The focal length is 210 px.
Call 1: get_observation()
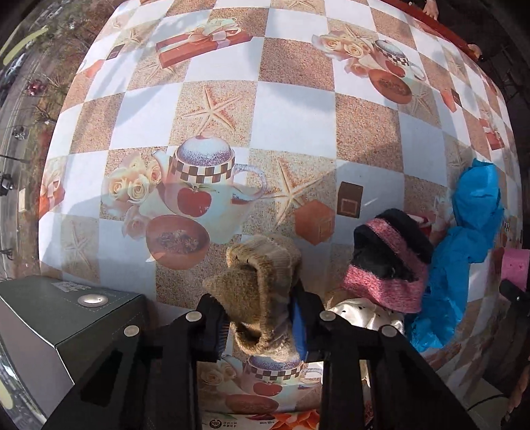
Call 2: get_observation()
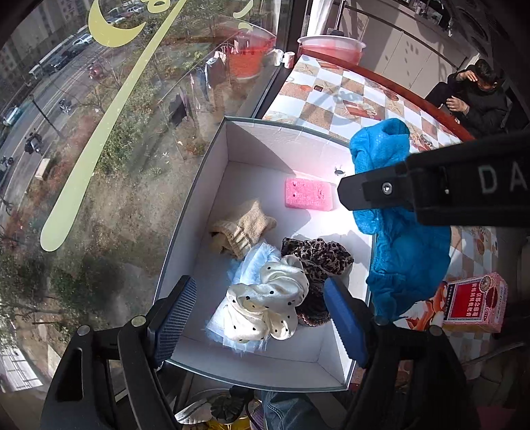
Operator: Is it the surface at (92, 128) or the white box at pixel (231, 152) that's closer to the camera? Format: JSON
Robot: {"result": "surface at (92, 128)"}
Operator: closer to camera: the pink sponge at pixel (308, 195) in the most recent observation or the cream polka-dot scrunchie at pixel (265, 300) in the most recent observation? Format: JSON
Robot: {"result": "cream polka-dot scrunchie"}
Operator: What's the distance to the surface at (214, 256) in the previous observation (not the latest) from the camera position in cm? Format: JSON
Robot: {"result_cm": 14.4}
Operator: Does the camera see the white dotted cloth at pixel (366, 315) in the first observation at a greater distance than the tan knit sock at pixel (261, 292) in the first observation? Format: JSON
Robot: {"result": true}
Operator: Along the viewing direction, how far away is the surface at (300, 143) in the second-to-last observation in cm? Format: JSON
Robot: {"result_cm": 14.8}
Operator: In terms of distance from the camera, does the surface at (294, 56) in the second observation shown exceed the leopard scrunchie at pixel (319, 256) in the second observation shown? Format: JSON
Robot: {"result": true}
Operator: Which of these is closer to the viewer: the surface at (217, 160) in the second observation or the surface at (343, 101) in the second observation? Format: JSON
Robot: {"result": "surface at (217, 160) in the second observation"}
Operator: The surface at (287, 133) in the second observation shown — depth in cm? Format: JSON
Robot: {"result_cm": 25.9}
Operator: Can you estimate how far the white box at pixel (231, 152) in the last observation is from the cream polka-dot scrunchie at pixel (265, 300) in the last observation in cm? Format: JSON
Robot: {"result_cm": 22.9}
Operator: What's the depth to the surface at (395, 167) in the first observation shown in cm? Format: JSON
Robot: {"result_cm": 14.9}
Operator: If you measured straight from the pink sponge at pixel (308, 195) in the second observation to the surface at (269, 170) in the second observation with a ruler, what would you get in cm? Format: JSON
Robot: {"result_cm": 7.5}
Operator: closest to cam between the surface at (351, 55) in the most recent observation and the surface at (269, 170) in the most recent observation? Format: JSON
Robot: {"result": "surface at (269, 170) in the most recent observation"}
